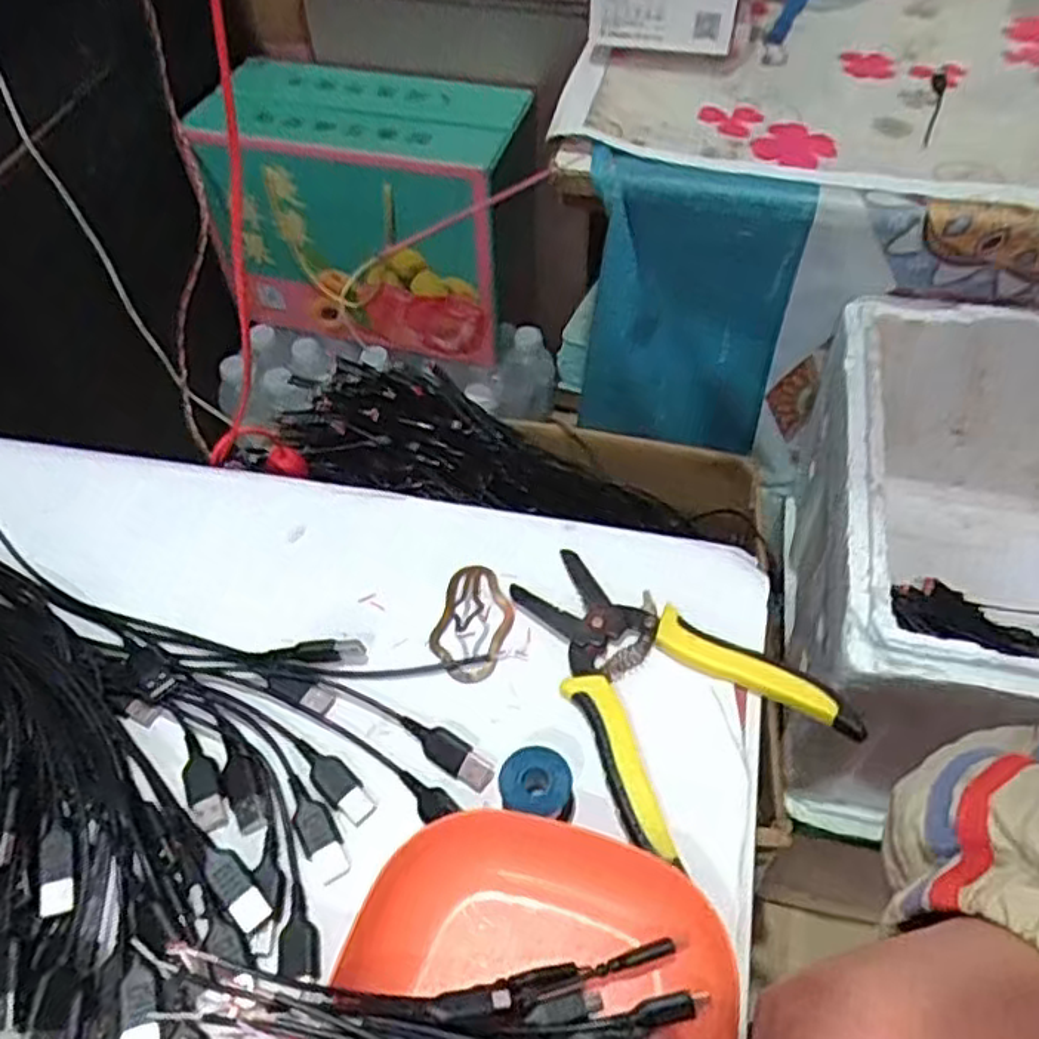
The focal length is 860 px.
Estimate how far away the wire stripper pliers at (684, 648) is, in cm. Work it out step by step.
Opposite edges: (510, 586), (864, 735)
Physical span across the line of sight: about 18.1 cm
Span in pixels = sqrt((864 - 510)^2 + (735 - 586)^2) = 384 px
Distance from the camera = focal length * physical span / span in pixels = 860 * 18.1 / 384 = 40.5 cm
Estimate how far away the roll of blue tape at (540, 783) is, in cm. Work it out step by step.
Opposite edges: (536, 745), (537, 816)
Physical span across the line of sight: about 3.0 cm
Span in pixels = sqrt((537 - 536)^2 + (816 - 745)^2) = 71 px
Distance from the camera = focal length * physical span / span in pixels = 860 * 3.0 / 71 = 36.3 cm
